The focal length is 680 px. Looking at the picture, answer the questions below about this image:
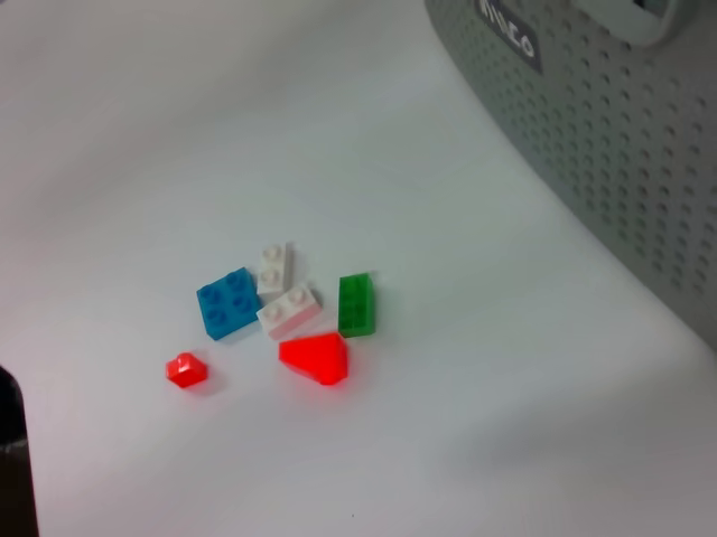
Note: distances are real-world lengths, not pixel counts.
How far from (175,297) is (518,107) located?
0.728ft

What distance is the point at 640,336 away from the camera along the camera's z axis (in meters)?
0.300

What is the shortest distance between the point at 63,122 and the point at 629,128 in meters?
0.440

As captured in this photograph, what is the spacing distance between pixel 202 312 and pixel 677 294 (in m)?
0.238

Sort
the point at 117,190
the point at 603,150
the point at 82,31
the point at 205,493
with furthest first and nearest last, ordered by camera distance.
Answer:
the point at 82,31, the point at 117,190, the point at 205,493, the point at 603,150

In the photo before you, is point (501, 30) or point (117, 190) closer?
point (501, 30)

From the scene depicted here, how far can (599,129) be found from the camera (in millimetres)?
247

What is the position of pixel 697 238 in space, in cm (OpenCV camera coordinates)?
(11.2, -1.1, 23.2)

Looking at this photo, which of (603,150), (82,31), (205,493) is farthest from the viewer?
(82,31)

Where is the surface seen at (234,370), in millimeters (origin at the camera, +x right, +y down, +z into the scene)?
(-70, 53, 362)

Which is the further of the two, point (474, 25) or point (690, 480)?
point (474, 25)

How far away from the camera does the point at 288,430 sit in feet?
1.100

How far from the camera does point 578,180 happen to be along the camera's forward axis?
29.0 centimetres

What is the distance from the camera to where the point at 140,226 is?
44.0 centimetres

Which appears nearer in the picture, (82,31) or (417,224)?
(417,224)

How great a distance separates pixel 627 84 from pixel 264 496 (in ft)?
0.775

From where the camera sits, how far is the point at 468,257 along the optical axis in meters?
0.348

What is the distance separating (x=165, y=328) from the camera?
0.393 m

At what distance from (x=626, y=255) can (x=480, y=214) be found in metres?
0.086

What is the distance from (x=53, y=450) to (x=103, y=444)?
0.033 m

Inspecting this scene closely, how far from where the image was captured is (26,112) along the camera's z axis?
0.548 metres

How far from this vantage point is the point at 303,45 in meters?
0.474

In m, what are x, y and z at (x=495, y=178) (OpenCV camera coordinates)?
(0.070, -0.050, 0.366)
